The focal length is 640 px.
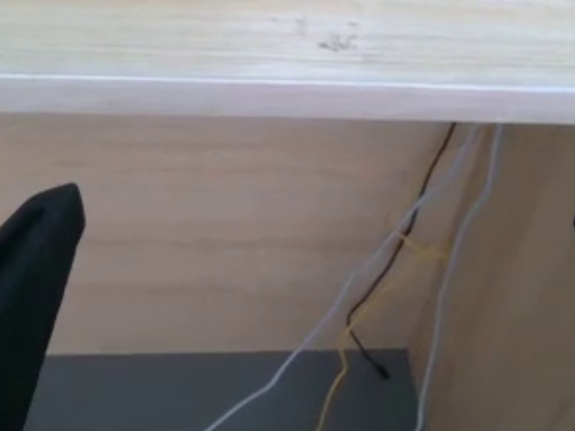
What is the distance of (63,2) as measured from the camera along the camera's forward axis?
313 millimetres

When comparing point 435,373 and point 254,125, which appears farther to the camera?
point 435,373

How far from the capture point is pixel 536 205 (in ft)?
2.545

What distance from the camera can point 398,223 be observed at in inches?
40.01

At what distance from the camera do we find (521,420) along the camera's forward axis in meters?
0.823

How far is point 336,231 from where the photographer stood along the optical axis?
3.350ft

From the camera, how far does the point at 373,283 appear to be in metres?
1.127

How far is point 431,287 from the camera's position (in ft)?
3.727

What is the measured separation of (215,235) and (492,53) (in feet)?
2.454

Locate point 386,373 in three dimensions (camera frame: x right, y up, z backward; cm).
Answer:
(19.1, -30.9, -123.8)

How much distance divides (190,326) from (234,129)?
0.470 m

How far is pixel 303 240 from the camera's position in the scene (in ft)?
3.398

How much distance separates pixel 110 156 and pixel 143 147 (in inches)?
1.95

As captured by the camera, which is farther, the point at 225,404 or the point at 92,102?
the point at 225,404

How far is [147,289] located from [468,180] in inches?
22.15

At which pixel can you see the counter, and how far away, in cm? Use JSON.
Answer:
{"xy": [55, 2], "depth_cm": 31.2}

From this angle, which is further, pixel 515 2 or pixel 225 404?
pixel 225 404

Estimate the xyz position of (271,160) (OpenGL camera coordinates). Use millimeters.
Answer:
(-24, 75, -908)
